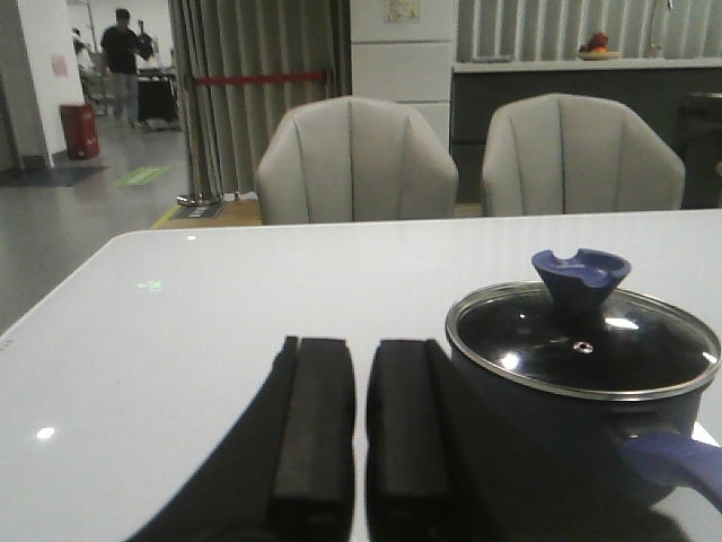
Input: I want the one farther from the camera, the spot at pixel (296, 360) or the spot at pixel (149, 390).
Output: the spot at pixel (149, 390)
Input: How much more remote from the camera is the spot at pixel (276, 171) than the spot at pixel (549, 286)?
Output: 92.0 centimetres
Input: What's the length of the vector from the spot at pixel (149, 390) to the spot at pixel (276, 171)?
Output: 86.2 centimetres
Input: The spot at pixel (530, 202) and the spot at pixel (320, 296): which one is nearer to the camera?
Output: the spot at pixel (320, 296)
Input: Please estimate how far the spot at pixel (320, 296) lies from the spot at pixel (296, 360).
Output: 55.6 centimetres
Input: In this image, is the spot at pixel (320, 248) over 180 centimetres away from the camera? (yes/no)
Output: no
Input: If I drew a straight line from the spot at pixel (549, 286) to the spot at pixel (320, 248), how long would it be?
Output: 48.3 centimetres
